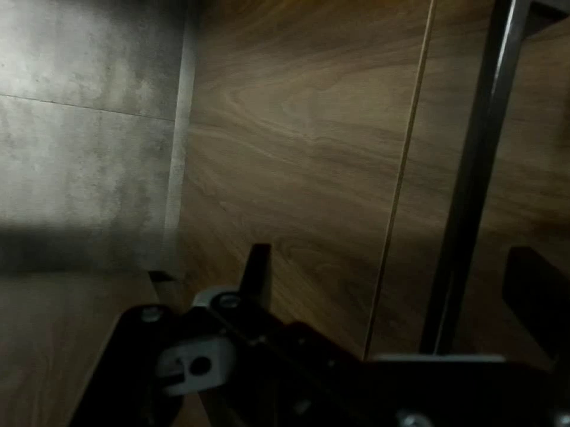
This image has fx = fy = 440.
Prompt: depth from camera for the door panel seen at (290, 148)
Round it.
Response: 0.40 m

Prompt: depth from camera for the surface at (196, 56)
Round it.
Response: 0.75 m

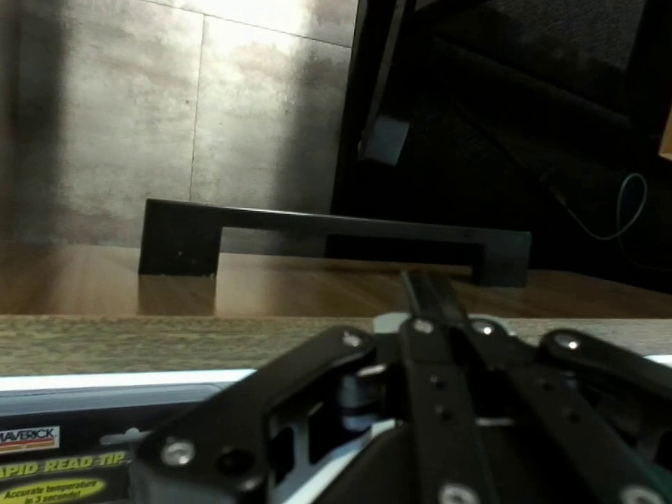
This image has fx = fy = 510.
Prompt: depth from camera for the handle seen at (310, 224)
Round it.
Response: 0.26 m

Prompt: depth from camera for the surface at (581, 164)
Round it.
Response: 1.32 m

